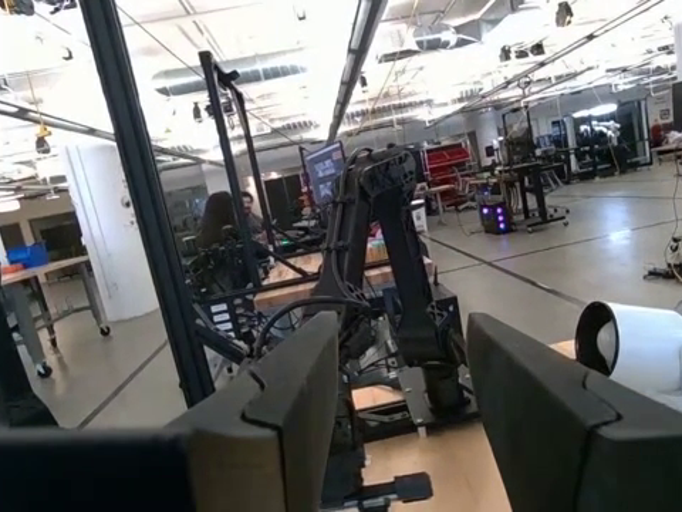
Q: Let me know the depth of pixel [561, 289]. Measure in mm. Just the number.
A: 3525
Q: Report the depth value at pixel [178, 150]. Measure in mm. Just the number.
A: 5144
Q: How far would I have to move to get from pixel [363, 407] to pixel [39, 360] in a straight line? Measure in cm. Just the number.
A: 438.1
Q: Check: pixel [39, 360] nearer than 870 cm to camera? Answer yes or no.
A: yes
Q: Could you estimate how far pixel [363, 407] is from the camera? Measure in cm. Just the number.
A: 77.5
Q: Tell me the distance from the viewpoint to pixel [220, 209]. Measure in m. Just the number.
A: 2.480
